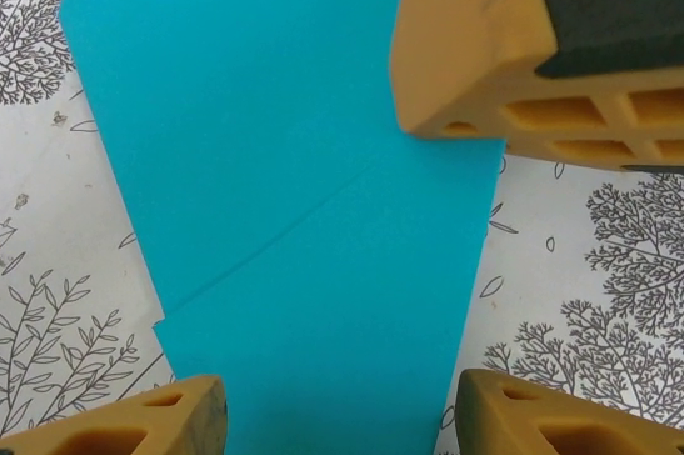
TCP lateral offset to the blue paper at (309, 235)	left by 7 millimetres
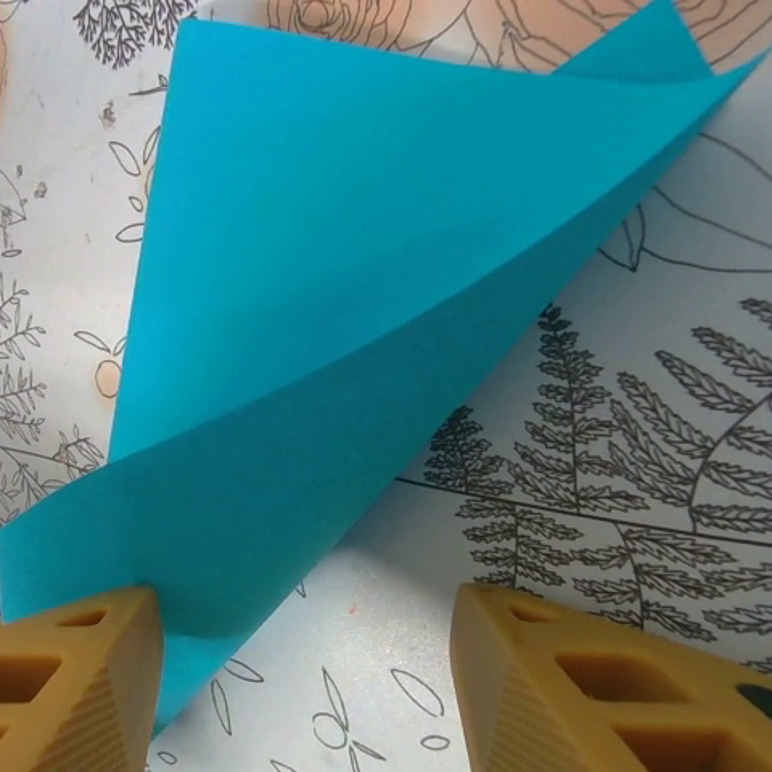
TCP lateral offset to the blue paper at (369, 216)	right by 9 millimetres
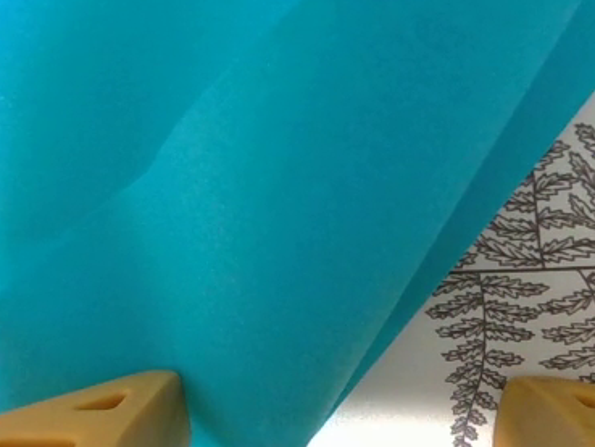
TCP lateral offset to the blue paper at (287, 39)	left by 7 millimetres
